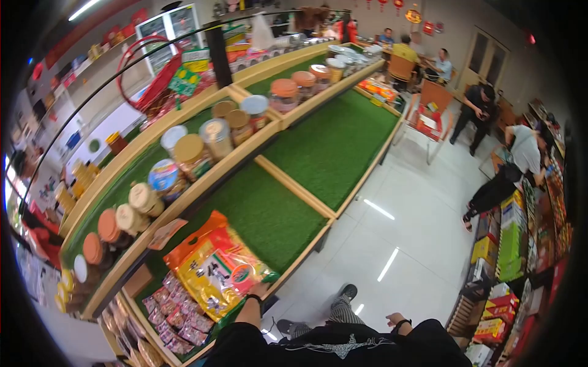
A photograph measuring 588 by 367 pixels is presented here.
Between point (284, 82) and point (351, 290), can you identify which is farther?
point (351, 290)

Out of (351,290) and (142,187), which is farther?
(351,290)

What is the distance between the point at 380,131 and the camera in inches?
51.85

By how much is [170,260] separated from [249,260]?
41.2 cm

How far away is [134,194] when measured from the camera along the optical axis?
349 mm

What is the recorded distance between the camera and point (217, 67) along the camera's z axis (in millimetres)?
660

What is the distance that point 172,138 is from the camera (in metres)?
0.491

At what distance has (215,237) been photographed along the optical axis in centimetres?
79.2

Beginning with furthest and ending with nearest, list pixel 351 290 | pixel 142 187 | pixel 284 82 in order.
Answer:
pixel 351 290
pixel 284 82
pixel 142 187

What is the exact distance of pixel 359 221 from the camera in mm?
1601

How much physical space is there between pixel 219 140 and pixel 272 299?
880 mm

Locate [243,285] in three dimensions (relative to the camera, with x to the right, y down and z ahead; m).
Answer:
(-0.209, 0.456, 0.693)

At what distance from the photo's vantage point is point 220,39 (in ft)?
1.860

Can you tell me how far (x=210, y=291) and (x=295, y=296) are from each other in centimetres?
80.2

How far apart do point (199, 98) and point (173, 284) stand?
867 mm

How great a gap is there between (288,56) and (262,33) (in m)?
0.294

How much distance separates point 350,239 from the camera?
152.8 centimetres

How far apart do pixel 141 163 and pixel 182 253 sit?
46.3 cm

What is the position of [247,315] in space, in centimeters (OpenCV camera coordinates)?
(-11.7, 35.4, 38.4)

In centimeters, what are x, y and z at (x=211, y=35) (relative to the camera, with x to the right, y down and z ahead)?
(-33.2, -59.2, 54.8)

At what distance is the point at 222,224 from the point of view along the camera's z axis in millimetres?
838

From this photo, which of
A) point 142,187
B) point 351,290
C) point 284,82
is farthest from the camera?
point 351,290
